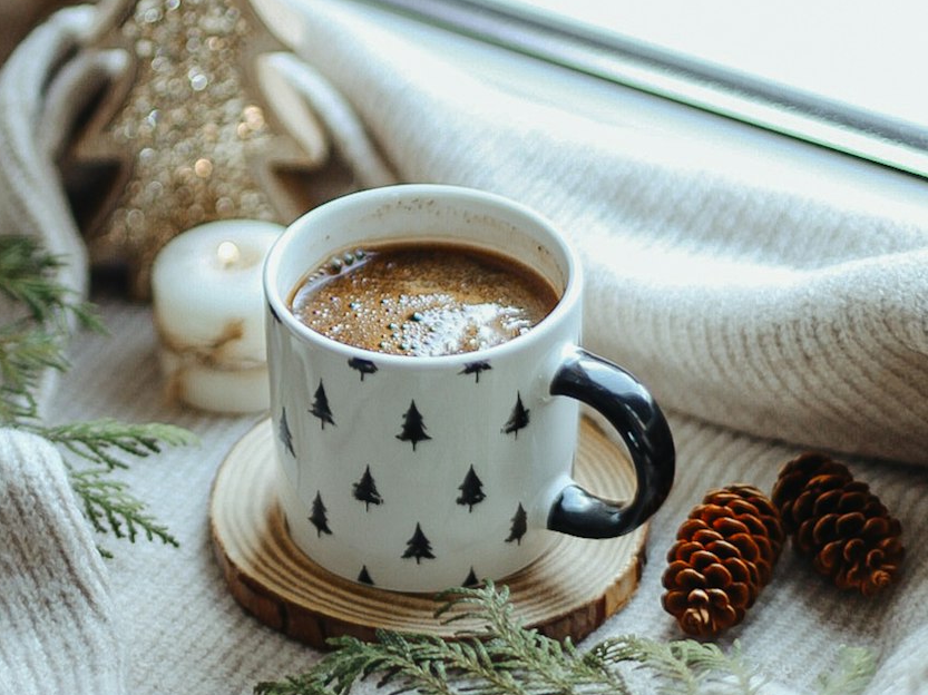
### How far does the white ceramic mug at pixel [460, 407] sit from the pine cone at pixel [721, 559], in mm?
About 93 mm

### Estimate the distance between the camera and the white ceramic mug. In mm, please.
About 624 mm

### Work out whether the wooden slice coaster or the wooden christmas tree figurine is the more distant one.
The wooden christmas tree figurine

